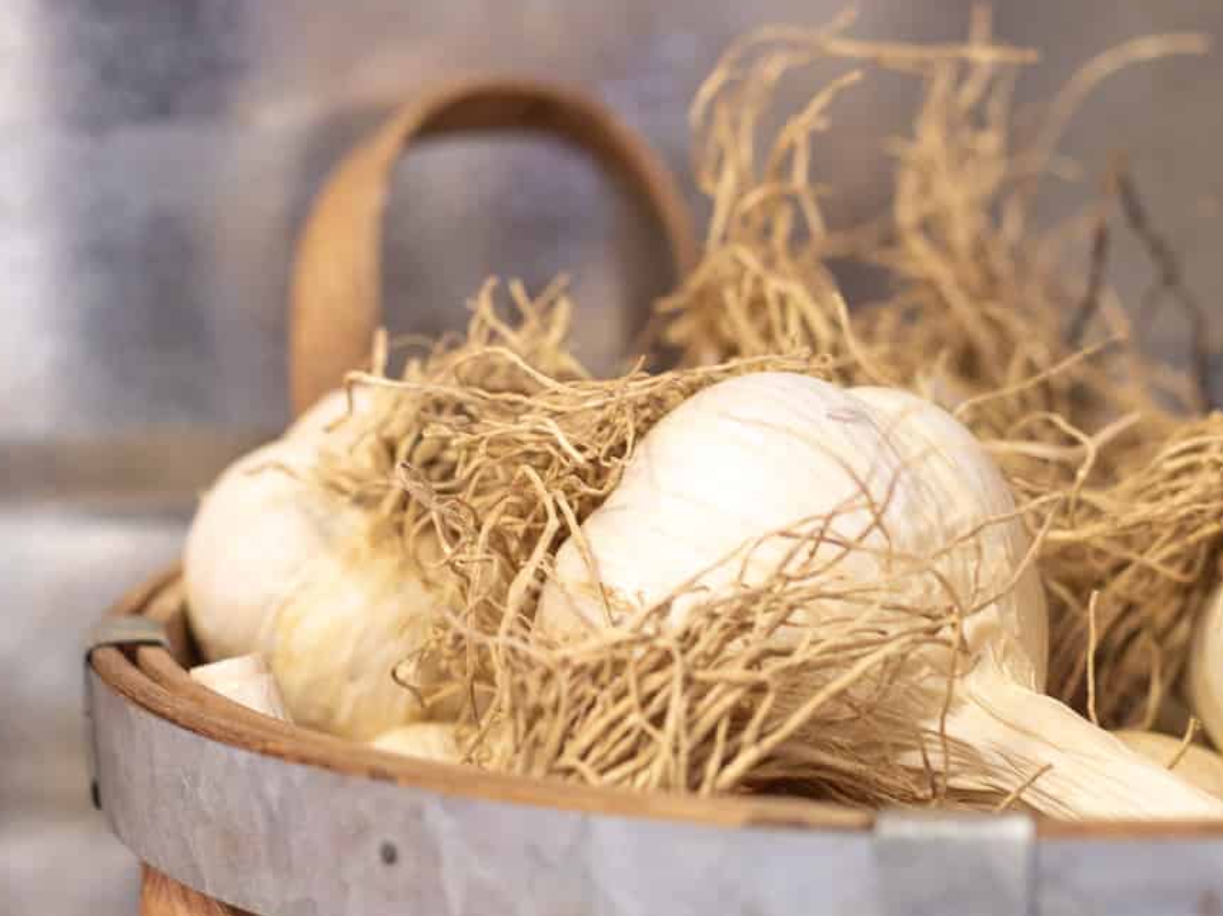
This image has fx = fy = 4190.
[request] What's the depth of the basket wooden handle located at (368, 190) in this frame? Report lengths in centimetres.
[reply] Estimated at 69 centimetres.
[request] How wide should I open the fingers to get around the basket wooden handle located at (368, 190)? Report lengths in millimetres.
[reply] Just about 62 millimetres.
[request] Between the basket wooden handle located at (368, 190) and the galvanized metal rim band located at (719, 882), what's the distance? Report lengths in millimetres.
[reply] I'd say 206 millimetres.
